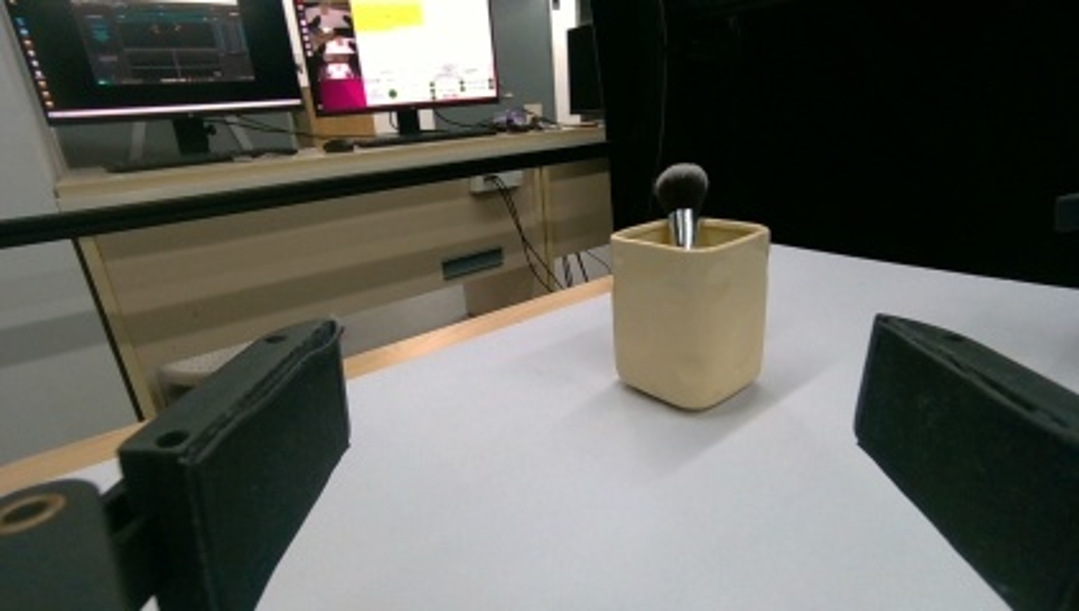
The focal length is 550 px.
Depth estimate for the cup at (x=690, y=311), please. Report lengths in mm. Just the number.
325
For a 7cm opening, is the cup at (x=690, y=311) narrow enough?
No
